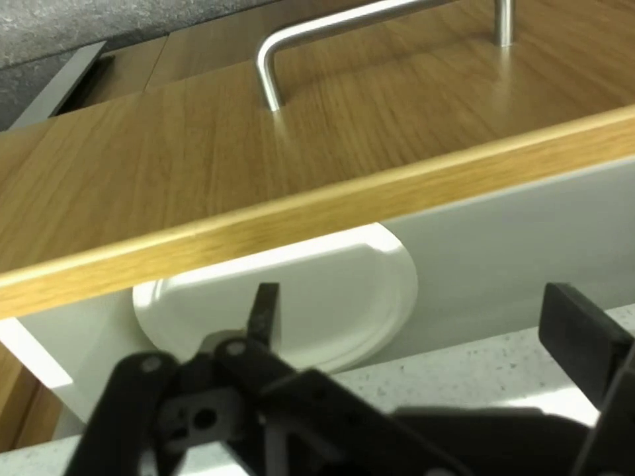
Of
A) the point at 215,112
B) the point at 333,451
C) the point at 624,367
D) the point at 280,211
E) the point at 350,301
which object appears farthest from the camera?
the point at 350,301

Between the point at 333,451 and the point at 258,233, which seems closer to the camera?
the point at 333,451

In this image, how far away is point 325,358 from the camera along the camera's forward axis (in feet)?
1.095

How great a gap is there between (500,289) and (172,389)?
29.7 centimetres

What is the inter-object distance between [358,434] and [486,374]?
0.110 metres

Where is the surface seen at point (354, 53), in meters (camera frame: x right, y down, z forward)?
(0.017, -0.088, 0.232)

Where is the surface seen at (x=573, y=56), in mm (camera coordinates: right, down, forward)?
(94, -67, 180)

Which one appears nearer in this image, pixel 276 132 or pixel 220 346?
pixel 220 346

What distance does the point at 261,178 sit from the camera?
164 millimetres

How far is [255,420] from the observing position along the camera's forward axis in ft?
0.335

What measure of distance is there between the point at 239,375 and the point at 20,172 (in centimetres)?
17.8

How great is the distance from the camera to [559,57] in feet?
0.595

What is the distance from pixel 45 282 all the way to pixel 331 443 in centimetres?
12.1

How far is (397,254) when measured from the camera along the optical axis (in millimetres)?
288

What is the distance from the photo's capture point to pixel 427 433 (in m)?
0.088

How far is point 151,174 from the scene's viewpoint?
7.35 inches

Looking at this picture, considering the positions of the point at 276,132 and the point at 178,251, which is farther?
the point at 276,132

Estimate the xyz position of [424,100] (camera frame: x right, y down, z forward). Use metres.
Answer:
(0.040, -0.051, 0.180)

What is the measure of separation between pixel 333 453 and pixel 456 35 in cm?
19.9

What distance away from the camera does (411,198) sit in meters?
0.153

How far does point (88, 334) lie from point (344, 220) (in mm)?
175

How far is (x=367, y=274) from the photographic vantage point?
0.300m

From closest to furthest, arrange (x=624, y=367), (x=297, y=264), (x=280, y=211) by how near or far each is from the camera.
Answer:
(x=624, y=367) < (x=280, y=211) < (x=297, y=264)
